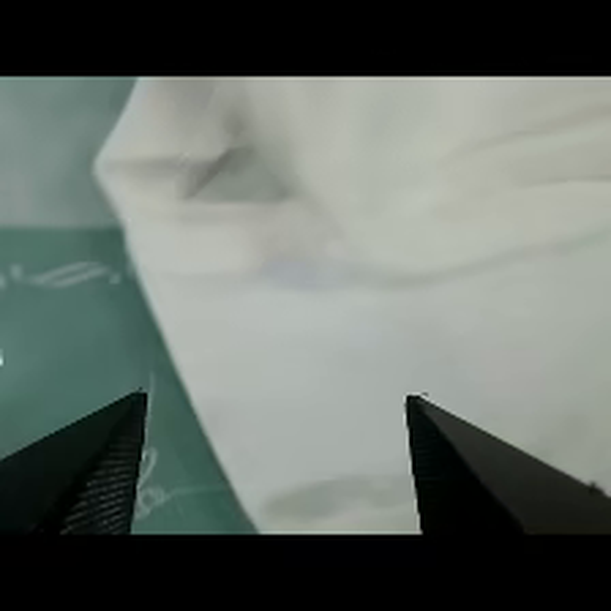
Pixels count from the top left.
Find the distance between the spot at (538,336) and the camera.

The depth of the spot at (538,336) is 0.267 m.

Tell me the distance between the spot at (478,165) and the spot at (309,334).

The Euclidean distance from the spot at (478,165) to the spot at (309,334) measures 0.084 m.

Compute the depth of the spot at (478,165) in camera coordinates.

The camera sees the spot at (478,165) at a depth of 0.215 m.

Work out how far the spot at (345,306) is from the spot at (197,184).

Between the spot at (345,306) and the spot at (197,184), the distance is 0.073 m.

